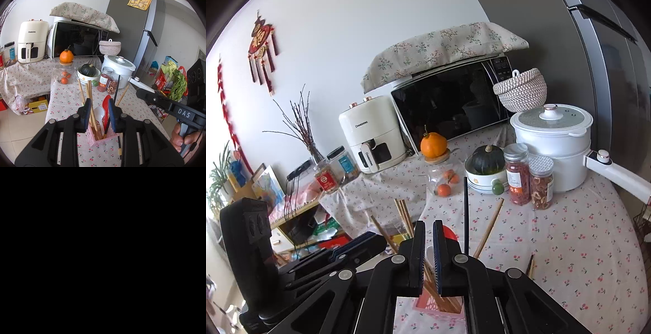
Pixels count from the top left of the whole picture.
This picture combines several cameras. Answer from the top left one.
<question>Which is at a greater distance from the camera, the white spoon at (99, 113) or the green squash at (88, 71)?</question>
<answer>the green squash</answer>
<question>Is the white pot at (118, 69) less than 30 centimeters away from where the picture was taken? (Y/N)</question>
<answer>N</answer>
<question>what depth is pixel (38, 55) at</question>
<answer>~39.5 centimeters</answer>
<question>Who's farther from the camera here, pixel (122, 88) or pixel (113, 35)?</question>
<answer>pixel (113, 35)</answer>
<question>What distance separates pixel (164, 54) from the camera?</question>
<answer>~189.6 centimeters</answer>
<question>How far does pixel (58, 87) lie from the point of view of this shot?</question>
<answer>~40.7 centimeters</answer>
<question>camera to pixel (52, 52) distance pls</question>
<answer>~41.5 centimeters</answer>
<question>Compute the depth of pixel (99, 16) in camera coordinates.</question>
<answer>~43.7 centimeters</answer>
